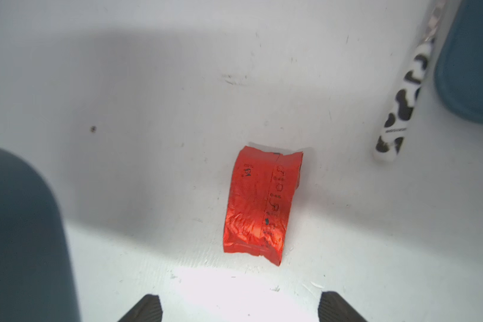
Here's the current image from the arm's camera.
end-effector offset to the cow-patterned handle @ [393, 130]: Right by 0.126 m, up by 0.054 m and forward by 0.095 m.
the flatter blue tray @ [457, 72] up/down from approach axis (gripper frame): Up by 0.092 m.
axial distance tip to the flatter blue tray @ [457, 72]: 0.101 m.
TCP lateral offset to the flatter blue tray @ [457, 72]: Right by 0.162 m.
